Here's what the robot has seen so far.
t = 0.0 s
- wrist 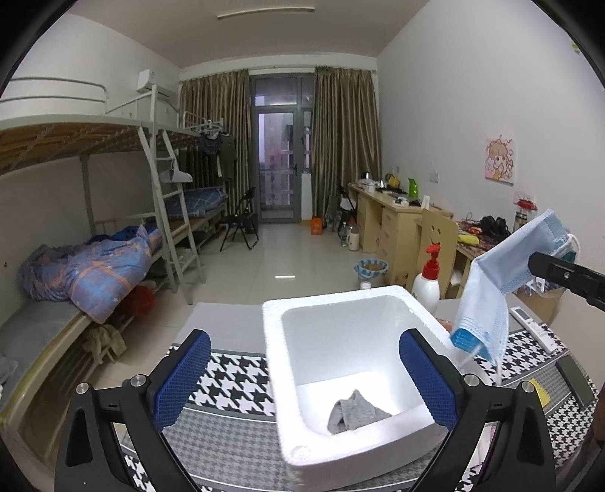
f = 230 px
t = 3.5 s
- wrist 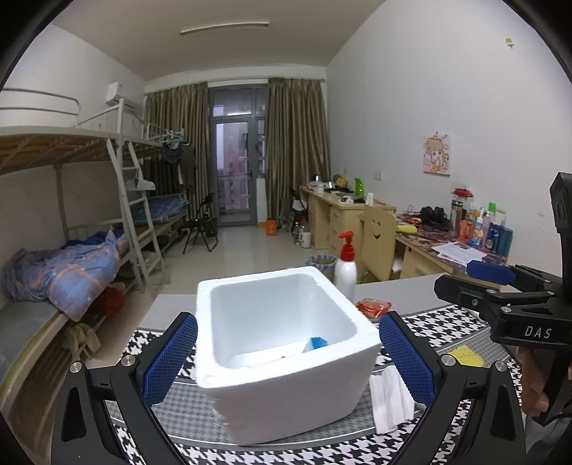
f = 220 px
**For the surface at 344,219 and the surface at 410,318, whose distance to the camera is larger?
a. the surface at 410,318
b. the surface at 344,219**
b.

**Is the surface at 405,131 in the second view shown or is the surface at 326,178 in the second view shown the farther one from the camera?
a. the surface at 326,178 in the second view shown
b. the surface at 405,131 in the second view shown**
a.

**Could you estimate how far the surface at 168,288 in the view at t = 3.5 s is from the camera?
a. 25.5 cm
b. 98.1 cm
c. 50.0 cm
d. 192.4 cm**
d.

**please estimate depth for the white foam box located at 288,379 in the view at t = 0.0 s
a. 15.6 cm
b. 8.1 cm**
a.

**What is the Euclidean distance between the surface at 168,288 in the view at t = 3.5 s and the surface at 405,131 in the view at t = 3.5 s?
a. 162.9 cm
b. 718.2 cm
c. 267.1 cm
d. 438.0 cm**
c.

